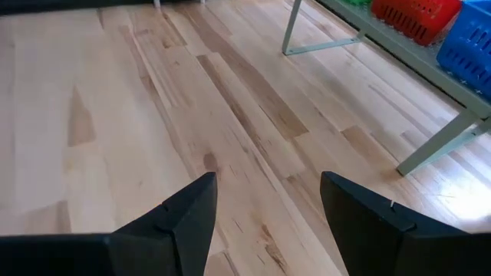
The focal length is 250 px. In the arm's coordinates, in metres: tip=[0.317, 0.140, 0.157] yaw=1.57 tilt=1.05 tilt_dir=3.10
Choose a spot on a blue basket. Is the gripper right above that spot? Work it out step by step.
Blue basket: at (464, 54)
Going straight down, the gripper lands at: (248, 267)
Offset right in the image ≈ 0.197 m
Offset up in the image ≈ 0.159 m
Image right, in the arm's axes = (cos(yaw), sin(yaw)) = (cos(1.57), sin(1.57)) = (0.001, 1.000)
Image up, in the arm's axes = (-sin(yaw), cos(yaw)) = (-1.000, 0.001)
Move = offset right * image right + offset up * image up = 0.197 * (0.001, 1.000) + 0.159 * (-1.000, 0.001) = (-0.159, 0.197) m
New position = tip + move = (0.317, 0.140) + (-0.159, 0.197) = (0.158, 0.337) m
Distance to move = sqrt((-0.159)^2 + 0.197^2) = 0.253 m
Lined up (within 0.02 m)? 0.253 >= 0.02, so no
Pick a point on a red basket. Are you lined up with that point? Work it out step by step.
Red basket: at (420, 18)
Going straight down, the gripper lands at: (248, 267)
Offset right in the image ≈ 0.181 m
Offset up in the image ≈ 0.226 m
Image right, in the arm's axes = (cos(yaw), sin(yaw)) = (cos(1.57), sin(1.57)) = (0.001, 1.000)
Image up, in the arm's axes = (-sin(yaw), cos(yaw)) = (-1.000, 0.001)
Move = offset right * image right + offset up * image up = 0.181 * (0.001, 1.000) + 0.226 * (-1.000, 0.001) = (-0.226, 0.181) m
New position = tip + move = (0.317, 0.140) + (-0.226, 0.181) = (0.091, 0.321) m
Distance to move = sqrt((-0.226)^2 + 0.181^2) = 0.290 m
Lined up (within 0.02 m)? 0.290 >= 0.02, so no
